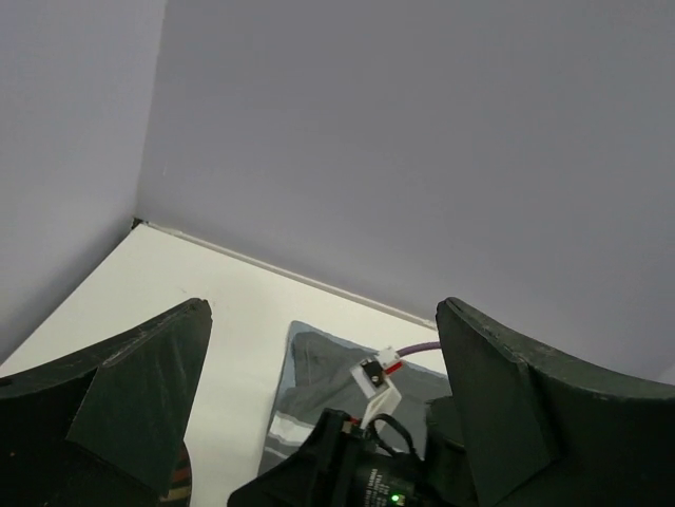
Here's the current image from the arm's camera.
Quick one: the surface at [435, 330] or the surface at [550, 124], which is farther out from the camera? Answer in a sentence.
Between the surface at [550, 124] and the surface at [435, 330], the one lying at greater depth is the surface at [435, 330].
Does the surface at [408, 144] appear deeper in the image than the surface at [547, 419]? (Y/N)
Y
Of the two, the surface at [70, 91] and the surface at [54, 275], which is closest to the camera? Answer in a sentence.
Measured from the camera, the closer of the surface at [70, 91] and the surface at [54, 275] is the surface at [70, 91].
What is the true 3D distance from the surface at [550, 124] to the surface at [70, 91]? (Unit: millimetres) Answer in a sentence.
As the crow flies, the surface at [550, 124] to the surface at [70, 91] is 660mm.
